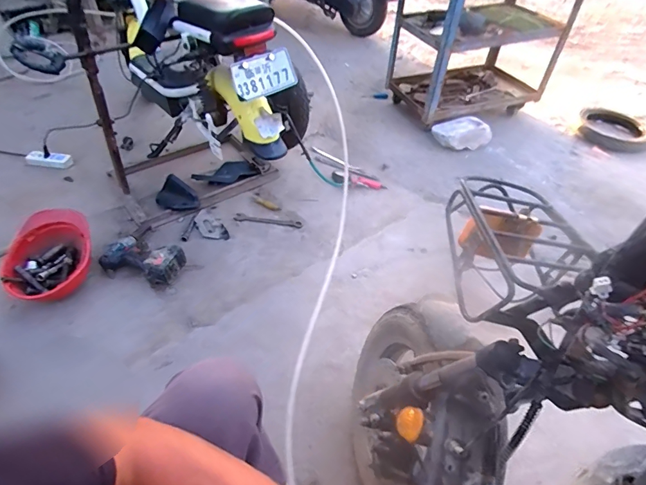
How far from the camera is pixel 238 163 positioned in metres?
1.647

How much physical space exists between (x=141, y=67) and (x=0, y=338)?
1067 mm

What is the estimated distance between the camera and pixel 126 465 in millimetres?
327

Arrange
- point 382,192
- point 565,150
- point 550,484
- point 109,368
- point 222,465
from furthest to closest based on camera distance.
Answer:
point 565,150 > point 382,192 > point 109,368 > point 550,484 > point 222,465

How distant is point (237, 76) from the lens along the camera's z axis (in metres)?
1.006

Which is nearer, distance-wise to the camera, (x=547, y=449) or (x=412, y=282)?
(x=547, y=449)

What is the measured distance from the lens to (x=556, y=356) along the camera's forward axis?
1.428 ft

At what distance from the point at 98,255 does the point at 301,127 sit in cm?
86.2

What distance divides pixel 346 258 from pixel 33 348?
92.6cm

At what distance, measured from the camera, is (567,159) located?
200.5 centimetres

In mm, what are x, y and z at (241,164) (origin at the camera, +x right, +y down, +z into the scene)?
(-336, -319, 1648)

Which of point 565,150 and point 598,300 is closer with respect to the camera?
point 598,300

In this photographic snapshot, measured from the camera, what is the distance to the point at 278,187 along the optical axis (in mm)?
1568

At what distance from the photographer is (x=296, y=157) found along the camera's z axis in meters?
1.612

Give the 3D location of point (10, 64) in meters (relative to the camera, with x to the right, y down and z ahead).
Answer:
(-1.636, -0.934, 2.032)

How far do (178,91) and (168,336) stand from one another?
839 mm

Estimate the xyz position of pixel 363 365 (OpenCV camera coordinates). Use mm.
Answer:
(89, 274, 923)

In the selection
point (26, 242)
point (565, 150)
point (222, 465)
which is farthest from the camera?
point (565, 150)

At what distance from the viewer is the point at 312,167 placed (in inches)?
62.27

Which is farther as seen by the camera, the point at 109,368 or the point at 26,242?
the point at 26,242

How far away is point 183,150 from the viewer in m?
1.676

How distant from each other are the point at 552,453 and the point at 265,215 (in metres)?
1.066

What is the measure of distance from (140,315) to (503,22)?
2009 mm
